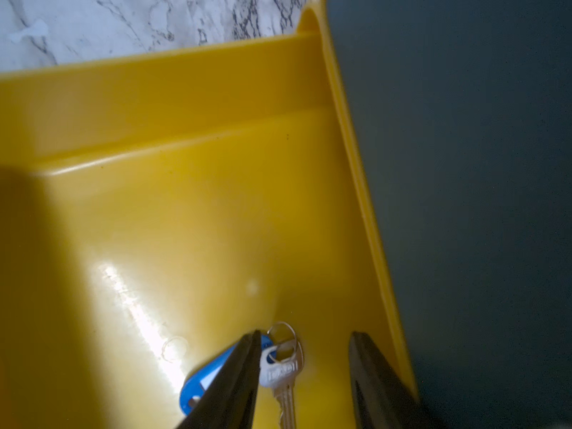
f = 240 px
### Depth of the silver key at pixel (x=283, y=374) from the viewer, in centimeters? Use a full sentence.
The estimated depth of the silver key at pixel (x=283, y=374) from the camera is 12.3 cm.

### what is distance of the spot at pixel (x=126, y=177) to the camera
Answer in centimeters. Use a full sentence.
Looking through the camera, the spot at pixel (x=126, y=177) is about 11.6 cm away.

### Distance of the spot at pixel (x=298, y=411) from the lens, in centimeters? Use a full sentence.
The camera is separated from the spot at pixel (x=298, y=411) by 12.9 cm.

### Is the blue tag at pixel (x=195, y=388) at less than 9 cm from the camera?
no

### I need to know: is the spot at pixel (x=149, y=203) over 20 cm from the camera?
no

